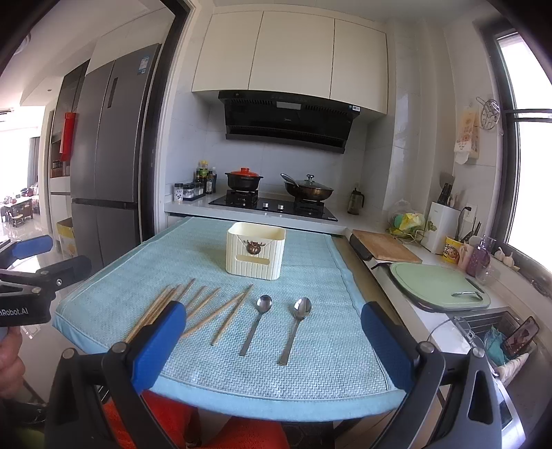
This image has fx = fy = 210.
Is the width of the cream utensil holder near (254,247) greater than 400 mm?
Answer: no
To drag the wooden board near (384,247) across to the fridge near (112,126), does it go up or down in the image?
Answer: up
To bring the wooden board near (384,247) to the fridge near (112,126), is the motion to the right or to the left in the image?
Answer: left
The cream utensil holder near (254,247) is the goal; which way does the fridge near (112,126) move relative to the camera: farther or closer?
Answer: closer
The cream utensil holder near (254,247) is fixed in place; which horizontal direction should the green board near (432,286) be shifted to reach it?
Answer: left
Benchmarked against the green board near (432,286), is the wooden board near (384,247) farther or closer from the viewer's standpoint?
Answer: farther
Down or up in the picture: which way must the cream utensil holder near (254,247) go to end up at the fridge near (112,126)?
Answer: up
Down or up: in the picture, where is the fridge near (112,126) compared with the green board near (432,286)?
Answer: up
